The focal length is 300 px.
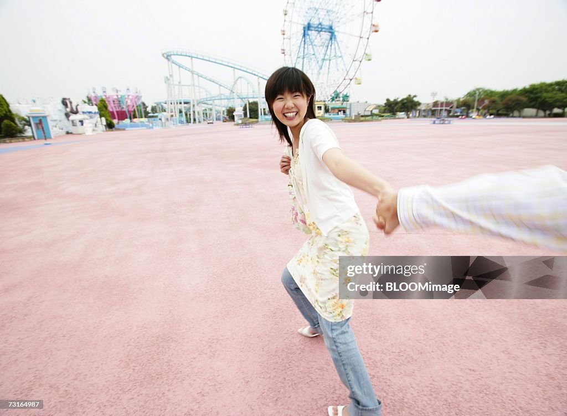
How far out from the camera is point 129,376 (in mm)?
1688

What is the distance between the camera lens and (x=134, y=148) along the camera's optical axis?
13.9m

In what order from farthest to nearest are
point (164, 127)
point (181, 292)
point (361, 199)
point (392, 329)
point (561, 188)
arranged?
1. point (164, 127)
2. point (361, 199)
3. point (181, 292)
4. point (392, 329)
5. point (561, 188)

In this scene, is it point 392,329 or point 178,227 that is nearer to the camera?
point 392,329

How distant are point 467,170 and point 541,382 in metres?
5.67

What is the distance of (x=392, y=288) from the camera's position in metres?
1.78

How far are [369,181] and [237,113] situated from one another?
46204mm

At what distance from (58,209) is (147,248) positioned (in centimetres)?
273

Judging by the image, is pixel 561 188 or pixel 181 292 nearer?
pixel 561 188

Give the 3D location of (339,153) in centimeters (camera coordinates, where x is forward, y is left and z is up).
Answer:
(110, -21, 20)

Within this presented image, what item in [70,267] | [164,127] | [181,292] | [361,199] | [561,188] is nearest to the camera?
[561,188]

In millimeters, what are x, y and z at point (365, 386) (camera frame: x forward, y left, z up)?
(1216, -336, -731)

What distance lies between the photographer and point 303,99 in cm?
131

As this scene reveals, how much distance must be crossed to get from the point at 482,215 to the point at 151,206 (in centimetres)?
485

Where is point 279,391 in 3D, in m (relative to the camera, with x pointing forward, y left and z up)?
(1.56, 0.02, -0.97)

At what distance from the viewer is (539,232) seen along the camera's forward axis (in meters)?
0.69

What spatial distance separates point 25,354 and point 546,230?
2.69m

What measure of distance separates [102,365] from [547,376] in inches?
97.3

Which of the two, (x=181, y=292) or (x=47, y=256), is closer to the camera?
(x=181, y=292)

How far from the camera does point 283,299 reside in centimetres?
235

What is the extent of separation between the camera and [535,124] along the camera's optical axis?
2142 cm

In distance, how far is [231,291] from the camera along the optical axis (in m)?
2.46

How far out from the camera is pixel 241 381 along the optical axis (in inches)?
64.2
